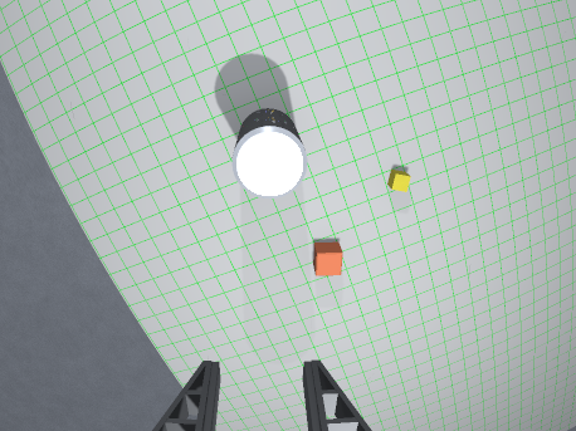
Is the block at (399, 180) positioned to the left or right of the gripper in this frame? right
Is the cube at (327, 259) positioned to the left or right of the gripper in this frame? right
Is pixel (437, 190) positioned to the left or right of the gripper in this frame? right
